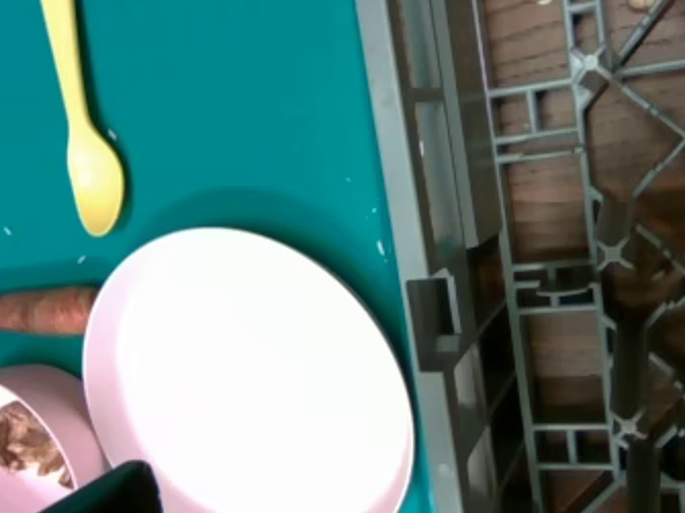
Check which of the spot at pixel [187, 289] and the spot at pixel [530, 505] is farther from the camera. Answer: the spot at pixel [187, 289]
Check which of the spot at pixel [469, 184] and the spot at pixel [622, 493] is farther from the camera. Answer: the spot at pixel [622, 493]
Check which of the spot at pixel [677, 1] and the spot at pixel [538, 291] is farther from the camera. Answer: the spot at pixel [538, 291]
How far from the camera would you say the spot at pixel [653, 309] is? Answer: 0.258 meters
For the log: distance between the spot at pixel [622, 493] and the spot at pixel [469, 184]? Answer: 0.157 meters
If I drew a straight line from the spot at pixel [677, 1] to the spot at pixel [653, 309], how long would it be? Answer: 0.119 meters
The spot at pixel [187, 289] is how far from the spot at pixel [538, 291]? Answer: 0.180 meters
